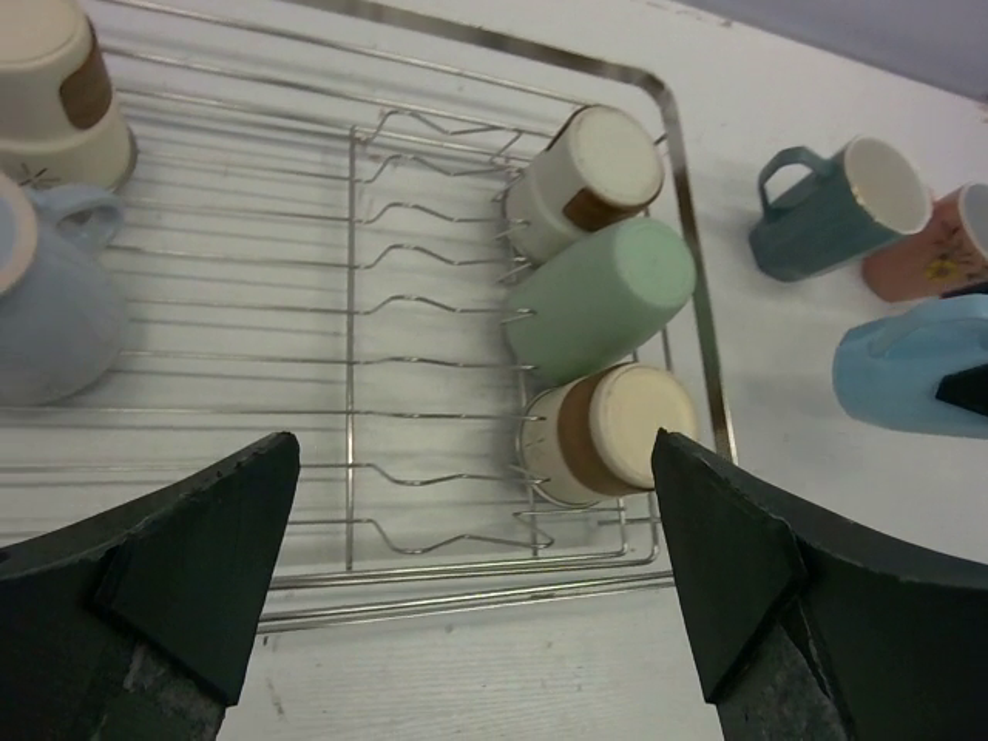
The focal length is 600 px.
Q1. real length of the pale green tumbler at pixel (x=609, y=292)?
(1) 71 millimeters
(2) 119 millimeters
(3) 202 millimeters
(4) 341 millimeters
A1. (2) 119 millimeters

Q2. What's the grasp width for the pale green tumbler at pixel (x=609, y=292)?
(1) 66 millimeters
(2) 127 millimeters
(3) 244 millimeters
A2. (1) 66 millimeters

Q3. dist the rack at pixel (x=314, y=263) to the mug at pixel (x=862, y=199)?
(1) 170 millimeters
(2) 379 millimeters
(3) 254 millimeters
(4) 114 millimeters
A3. (2) 379 millimeters

Q4. Which one is more distant from the lens: the pale green tumbler at pixel (x=609, y=292) or the rack at pixel (x=314, y=263)?
(1) the rack
(2) the pale green tumbler
A4. (1) the rack

